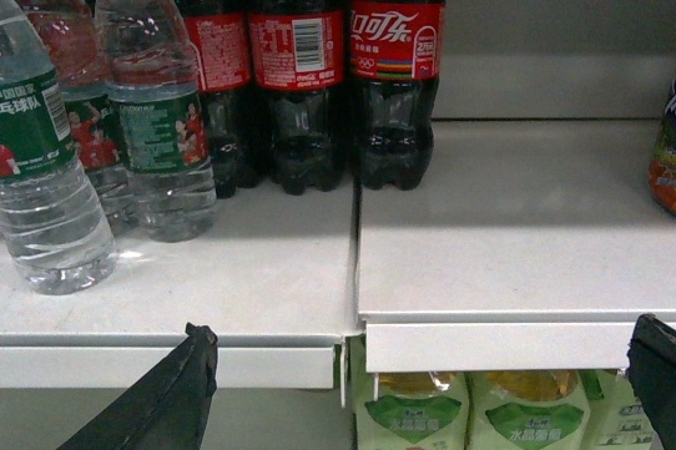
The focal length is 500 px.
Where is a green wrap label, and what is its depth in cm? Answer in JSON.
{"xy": [16, 121], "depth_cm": 27.8}
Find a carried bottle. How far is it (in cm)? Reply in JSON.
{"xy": [152, 84], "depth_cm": 33.6}
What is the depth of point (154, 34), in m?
0.33
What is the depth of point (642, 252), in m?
0.37
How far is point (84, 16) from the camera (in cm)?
33.8
